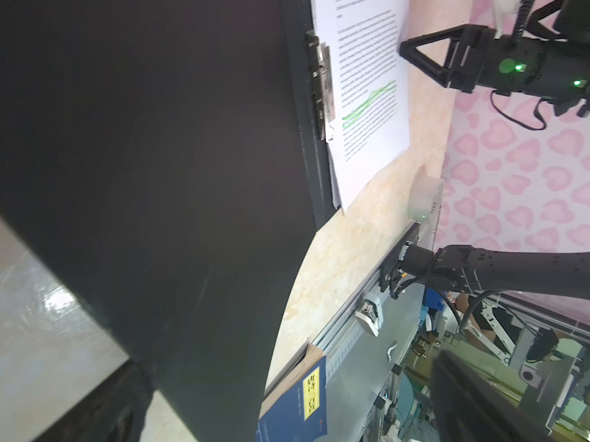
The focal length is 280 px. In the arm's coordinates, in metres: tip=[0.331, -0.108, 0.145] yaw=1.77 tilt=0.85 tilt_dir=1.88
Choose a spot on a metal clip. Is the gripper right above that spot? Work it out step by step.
Metal clip: pixel (317, 50)
Where the gripper would land: (121, 233)
Offset right in the picture ~ 0.185 m
Offset up in the picture ~ 0.108 m
Picture right, in the arm's axes = (cos(yaw), sin(yaw)) = (cos(1.77), sin(1.77)) = (-0.198, 0.980)
Picture up, in the arm's axes = (-sin(yaw), cos(yaw)) = (-0.980, -0.198)
Move = offset right * picture right + offset up * picture up = 0.185 * (-0.198, 0.980) + 0.108 * (-0.980, -0.198) = (-0.142, 0.160) m
Goal = tip + move = (0.331, -0.108) + (-0.142, 0.160) = (0.189, 0.052) m
Distance to move = sqrt((-0.142)**2 + 0.160**2) = 0.214 m
Lined up (within 0.02 m)? 0.214 >= 0.02, so no
